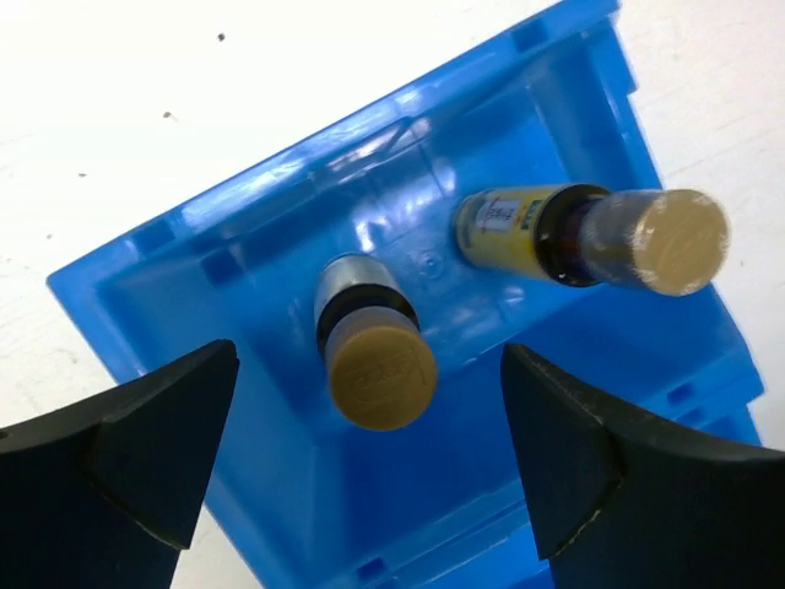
(1) Relative distance to fingertips: is the blue plastic three-compartment bin at (x=328, y=503) or the bottle at (x=579, y=233) closer? Tell me briefly.
Solution: Closest is the bottle.
